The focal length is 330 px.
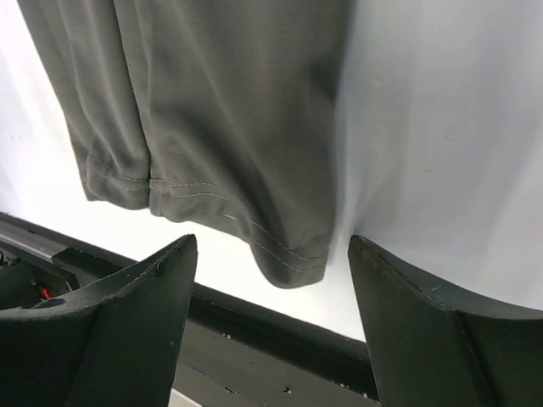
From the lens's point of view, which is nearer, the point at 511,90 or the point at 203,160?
the point at 511,90

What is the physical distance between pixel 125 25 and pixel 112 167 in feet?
0.239

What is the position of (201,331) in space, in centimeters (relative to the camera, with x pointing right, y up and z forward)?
(-5.7, -9.6, 25.4)

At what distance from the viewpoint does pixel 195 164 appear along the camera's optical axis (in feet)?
0.505

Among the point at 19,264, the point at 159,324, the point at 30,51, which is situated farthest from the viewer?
the point at 19,264

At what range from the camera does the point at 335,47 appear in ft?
0.366

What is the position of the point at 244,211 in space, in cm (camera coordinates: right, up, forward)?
(-1.4, -0.2, 14.8)

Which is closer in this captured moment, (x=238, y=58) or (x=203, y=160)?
(x=238, y=58)

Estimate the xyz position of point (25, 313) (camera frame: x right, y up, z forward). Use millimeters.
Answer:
(-44, -19, 58)

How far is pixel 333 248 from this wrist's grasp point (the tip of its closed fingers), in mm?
29

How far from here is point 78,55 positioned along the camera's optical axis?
0.558 feet

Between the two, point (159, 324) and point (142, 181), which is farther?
point (142, 181)

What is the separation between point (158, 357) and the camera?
0.103 meters

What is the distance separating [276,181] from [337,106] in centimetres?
3.7

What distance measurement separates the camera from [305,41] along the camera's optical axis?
11.1 centimetres

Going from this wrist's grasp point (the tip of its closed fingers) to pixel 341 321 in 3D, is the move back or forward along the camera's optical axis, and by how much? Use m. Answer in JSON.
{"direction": "forward", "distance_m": 0.026}

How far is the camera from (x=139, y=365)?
0.293 feet

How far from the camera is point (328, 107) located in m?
0.122

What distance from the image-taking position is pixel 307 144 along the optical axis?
12.6cm

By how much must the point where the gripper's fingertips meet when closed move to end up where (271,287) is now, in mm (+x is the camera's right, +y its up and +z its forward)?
(-1, -31, 44)

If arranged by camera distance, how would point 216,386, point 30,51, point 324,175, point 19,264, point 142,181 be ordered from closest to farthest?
point 324,175 → point 142,181 → point 30,51 → point 216,386 → point 19,264

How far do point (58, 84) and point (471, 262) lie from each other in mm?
230

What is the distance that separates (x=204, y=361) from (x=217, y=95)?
0.225 meters

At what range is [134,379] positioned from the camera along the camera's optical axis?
3.38 inches

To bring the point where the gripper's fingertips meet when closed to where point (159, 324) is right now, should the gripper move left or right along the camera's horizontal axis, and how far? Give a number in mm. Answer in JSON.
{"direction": "left", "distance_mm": 35}

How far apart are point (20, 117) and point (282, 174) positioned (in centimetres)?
25.1

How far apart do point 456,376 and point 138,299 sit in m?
0.077
